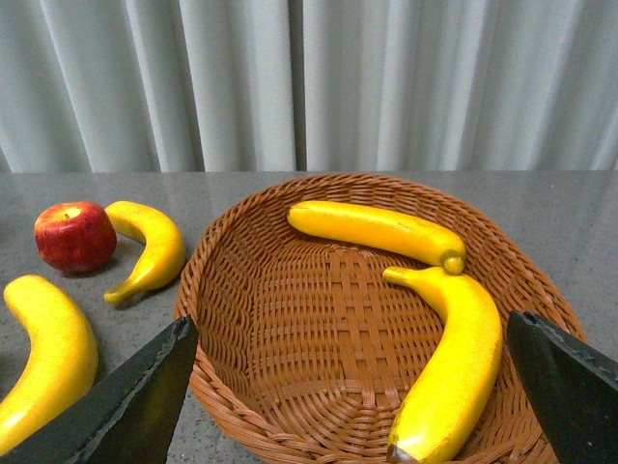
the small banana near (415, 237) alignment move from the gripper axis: Right: 8.8 centimeters, down: 10.6 centimeters.
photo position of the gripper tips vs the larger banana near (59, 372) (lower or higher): Higher.
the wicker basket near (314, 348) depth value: 28.7 centimeters.
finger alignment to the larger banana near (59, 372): Left: 16.1 centimeters, down: 11.8 centimeters.
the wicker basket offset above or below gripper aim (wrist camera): Down: 14.6 centimeters.
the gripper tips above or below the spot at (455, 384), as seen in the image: Above.
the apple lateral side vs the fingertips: Left.
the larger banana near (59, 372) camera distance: 23.2 centimeters.
